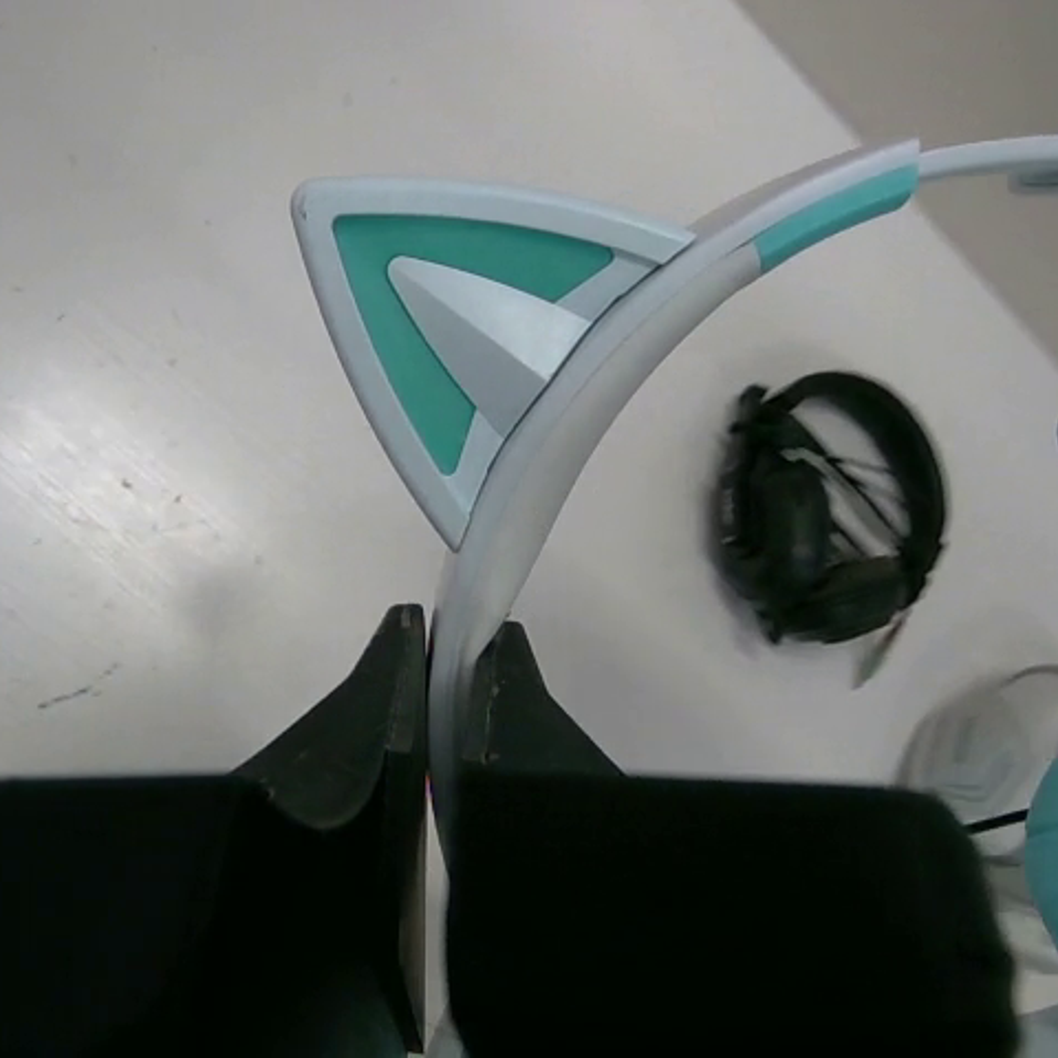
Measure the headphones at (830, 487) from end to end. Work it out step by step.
Actual size ~ 17.7 cm
Endpoints: (830, 373), (830, 642)
Apparent size = 642 - 373 = 269 px
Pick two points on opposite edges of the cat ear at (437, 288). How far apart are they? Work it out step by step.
Actual size ~ 4.0 cm
Endpoints: (303, 187), (552, 376)
Apparent size = sqrt((552 - 303)**2 + (376 - 187)**2) = 313 px
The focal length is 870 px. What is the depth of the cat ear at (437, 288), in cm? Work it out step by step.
Depth = focal length * actual size / apparent size = 870 * 4.0 / 313 = 11.1 cm
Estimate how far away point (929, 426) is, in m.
0.636
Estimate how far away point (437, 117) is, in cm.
52.3
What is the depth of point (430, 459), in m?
0.122
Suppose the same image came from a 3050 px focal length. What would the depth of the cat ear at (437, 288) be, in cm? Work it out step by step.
Depth = focal length * actual size / apparent size = 3050 * 4.0 / 313 = 39.0 cm
